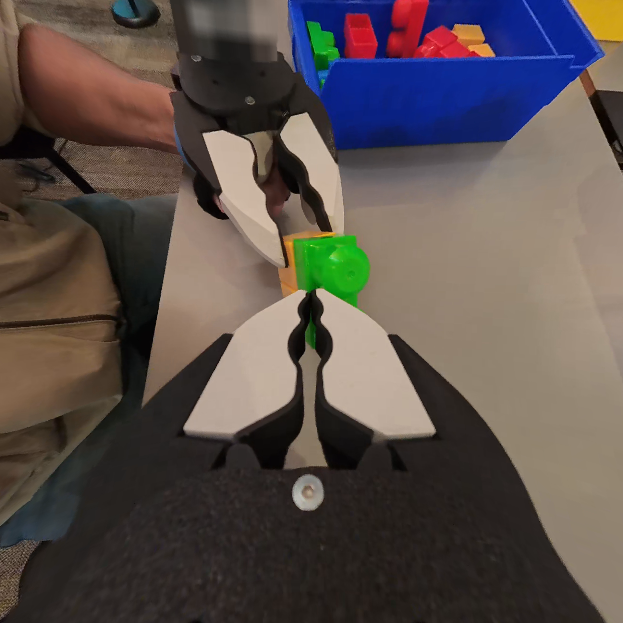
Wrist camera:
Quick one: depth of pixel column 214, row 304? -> about 0.262 metres
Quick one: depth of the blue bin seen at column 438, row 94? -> about 0.278 metres
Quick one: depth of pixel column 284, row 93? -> about 0.170 metres
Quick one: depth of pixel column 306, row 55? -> about 0.306 metres
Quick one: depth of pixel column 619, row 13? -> about 0.414 metres
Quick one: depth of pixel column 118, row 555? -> about 0.041 metres
